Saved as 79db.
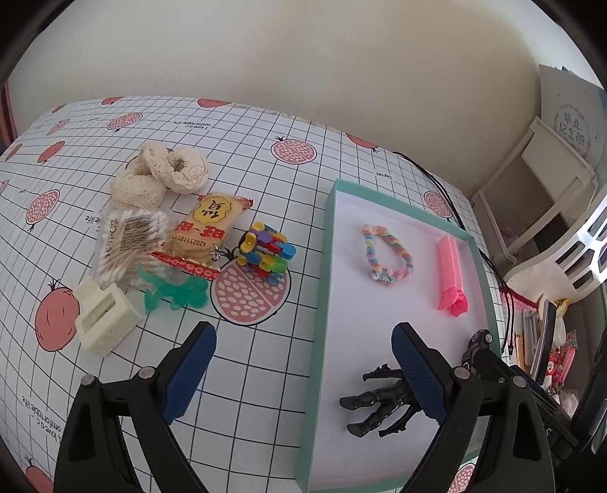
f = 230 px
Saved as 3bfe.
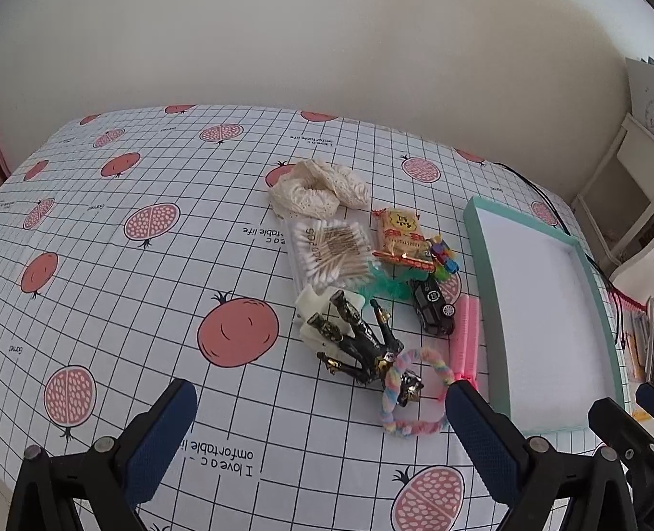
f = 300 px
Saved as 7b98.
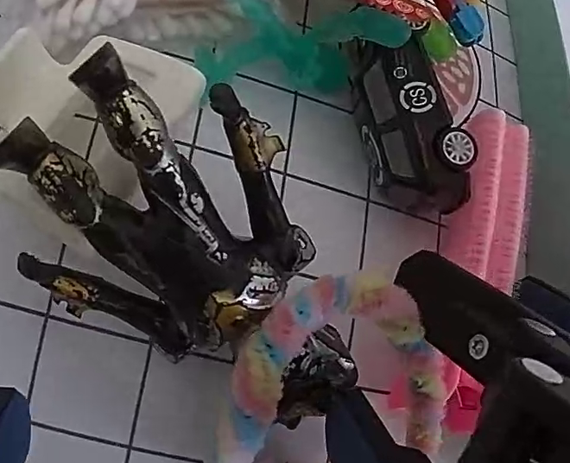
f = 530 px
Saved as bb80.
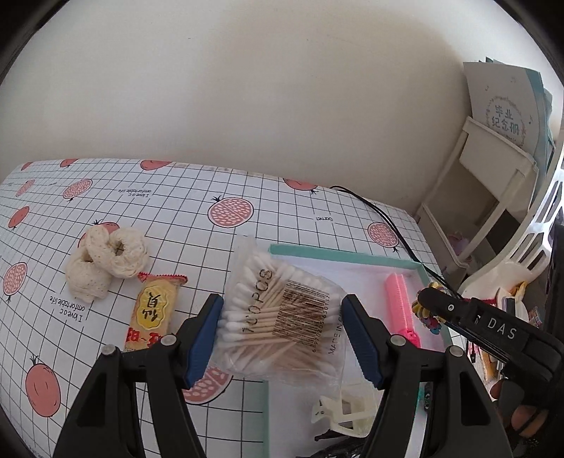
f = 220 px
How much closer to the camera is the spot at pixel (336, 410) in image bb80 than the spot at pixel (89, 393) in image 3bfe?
0.037 m
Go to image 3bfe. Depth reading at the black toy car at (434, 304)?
0.230 m
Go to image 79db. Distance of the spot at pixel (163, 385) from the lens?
0.061 m
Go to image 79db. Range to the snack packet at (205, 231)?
0.156 m
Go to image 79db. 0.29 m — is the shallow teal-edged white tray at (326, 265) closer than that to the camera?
yes
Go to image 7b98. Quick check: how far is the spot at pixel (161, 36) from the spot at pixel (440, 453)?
0.159 m
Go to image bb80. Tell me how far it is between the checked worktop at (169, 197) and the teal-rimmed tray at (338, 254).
0.261 m
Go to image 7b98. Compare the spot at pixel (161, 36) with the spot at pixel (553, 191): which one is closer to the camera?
the spot at pixel (161, 36)
